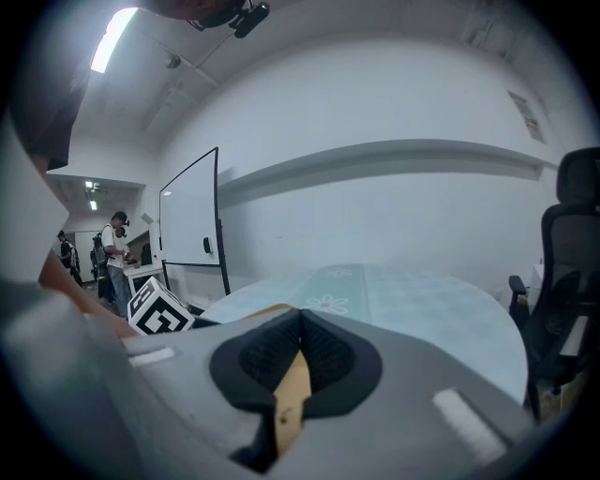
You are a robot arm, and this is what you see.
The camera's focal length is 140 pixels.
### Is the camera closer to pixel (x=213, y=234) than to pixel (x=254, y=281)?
yes

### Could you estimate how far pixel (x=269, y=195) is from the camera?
The camera is 1.123 m from pixel (x=269, y=195).

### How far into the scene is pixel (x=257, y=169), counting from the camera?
Depth: 0.961 m.

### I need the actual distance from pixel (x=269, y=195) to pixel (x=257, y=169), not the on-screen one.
Straight line: 0.235 m.

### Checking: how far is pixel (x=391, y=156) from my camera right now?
Pixel (x=391, y=156) sits about 0.793 m away.

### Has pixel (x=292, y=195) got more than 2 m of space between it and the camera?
no

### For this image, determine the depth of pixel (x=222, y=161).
Roughly 1.092 m.

